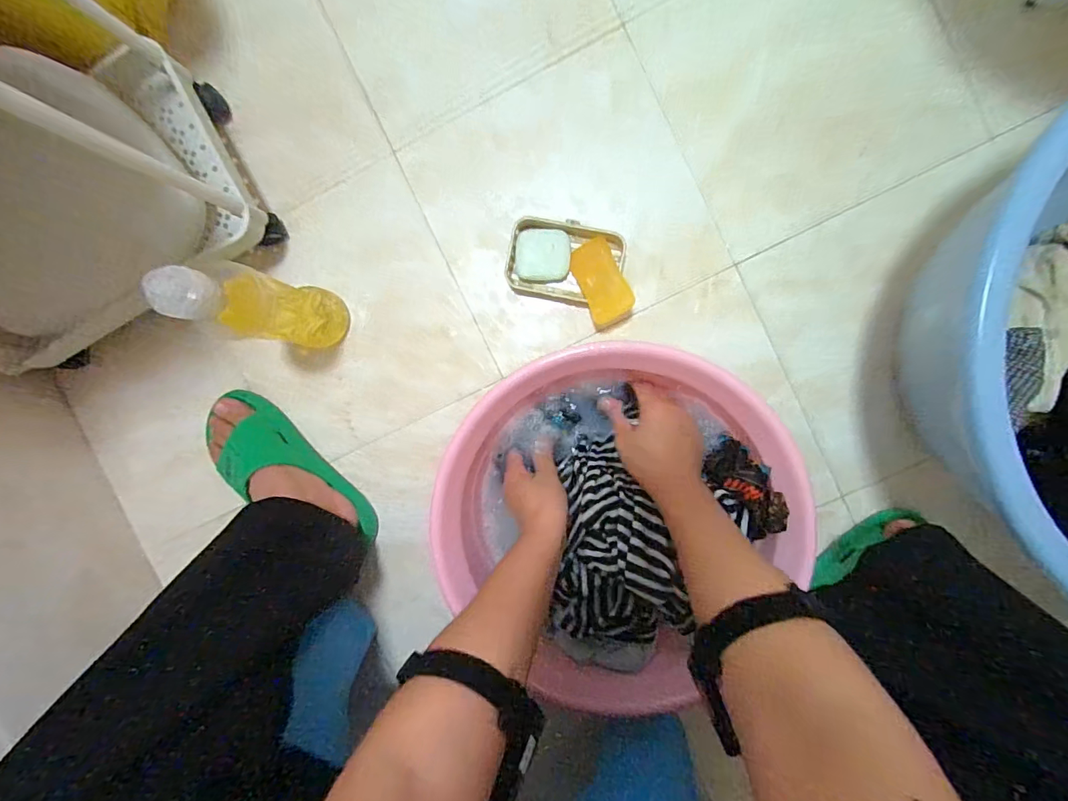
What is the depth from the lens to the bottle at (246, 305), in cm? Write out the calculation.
Edges: (144, 275), (349, 330)
Actual span parallel to the image plane ≈ 21.1 cm
Span in the image = √((349 − 144)² + (330 − 275)²) = 212 px
Focal length ≈ 470 px
Depth = focal length × actual span ÷ span in the image = 470 × 21.1 ÷ 212 = 46.8 cm
